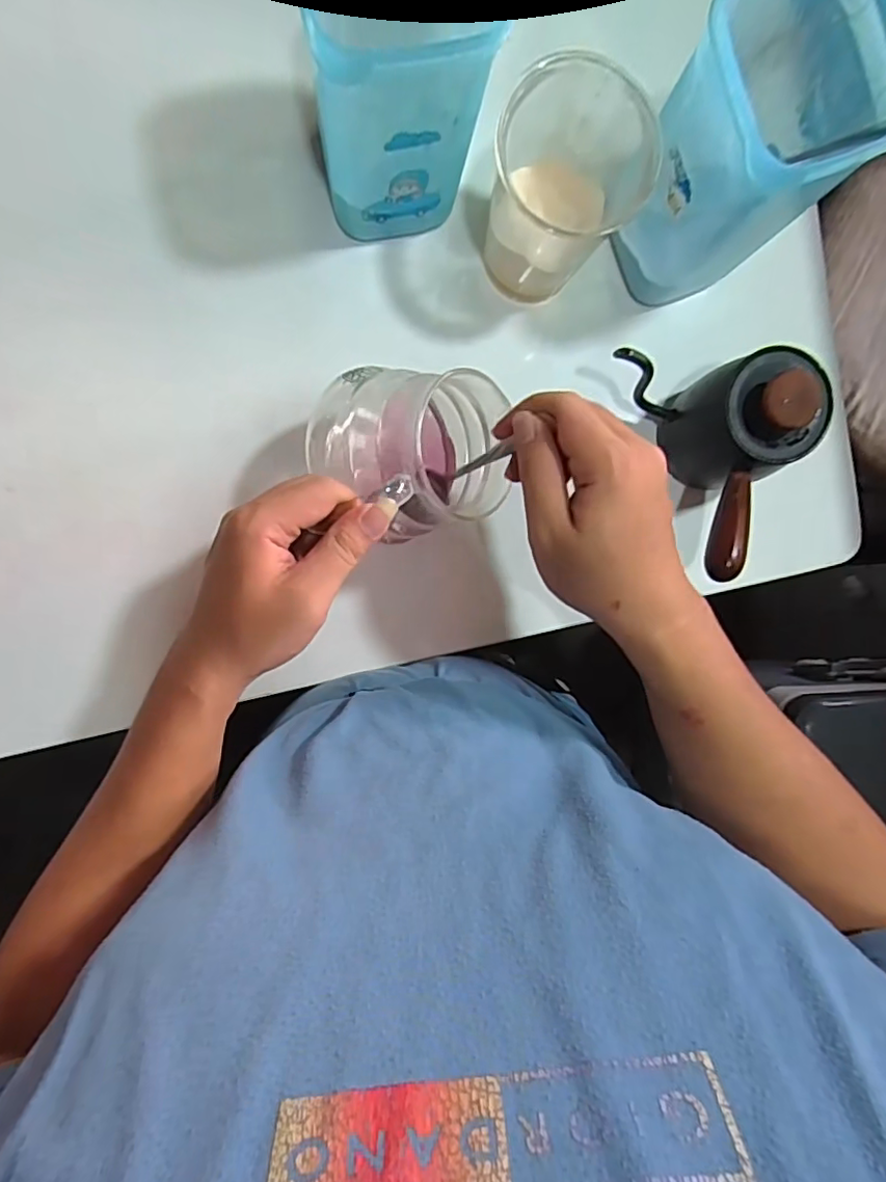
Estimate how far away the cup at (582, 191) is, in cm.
37.4
